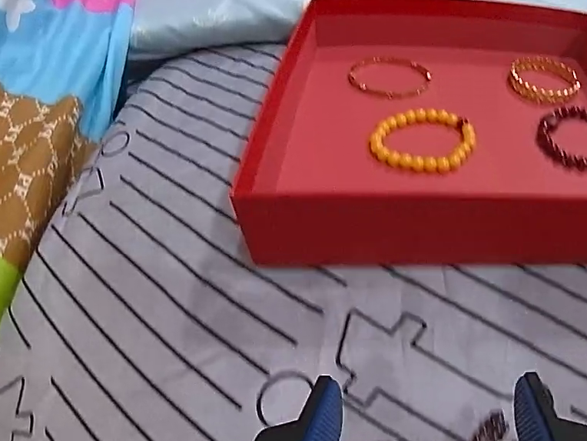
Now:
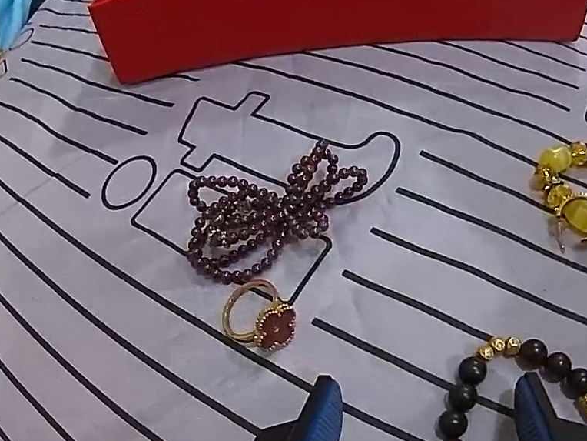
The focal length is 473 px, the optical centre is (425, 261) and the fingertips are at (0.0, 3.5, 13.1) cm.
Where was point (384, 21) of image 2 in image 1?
[530, 246]
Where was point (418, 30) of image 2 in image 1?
[560, 256]
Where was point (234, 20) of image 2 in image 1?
[392, 235]
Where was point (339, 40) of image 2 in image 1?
[487, 258]
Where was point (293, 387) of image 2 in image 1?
out of view
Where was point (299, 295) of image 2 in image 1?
out of view
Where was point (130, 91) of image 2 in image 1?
[268, 276]
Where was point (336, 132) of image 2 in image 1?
[494, 377]
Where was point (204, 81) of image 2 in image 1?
[352, 286]
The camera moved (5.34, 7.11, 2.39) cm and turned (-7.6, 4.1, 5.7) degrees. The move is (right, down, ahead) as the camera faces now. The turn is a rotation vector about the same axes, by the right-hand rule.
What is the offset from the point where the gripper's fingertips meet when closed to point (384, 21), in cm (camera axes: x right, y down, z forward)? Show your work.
Match in image 1: (530, 246)
Lens distortion: too large to triangulate
Depth by eye ≈ 19.8 cm
Right of the camera ≈ -1.9 cm
Down from the camera ≈ -11.0 cm
From the fingertips = (right, down, depth) - fingertips = (-1.9, -11.0, 19.8) - (0.0, 3.5, 13.1) = (-1.9, -14.5, 6.7) cm
Between the fingers? no
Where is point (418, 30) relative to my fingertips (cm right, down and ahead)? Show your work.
Match in image 1: (560, 256)
Lens distortion: too large to triangulate
Depth by eye ≈ 20.6 cm
Right of the camera ≈ -0.3 cm
Down from the camera ≈ -11.0 cm
From the fingertips = (right, down, depth) - fingertips = (-0.3, -11.0, 20.6) - (0.0, 3.5, 13.1) = (-0.3, -14.5, 7.5) cm
Between the fingers? no
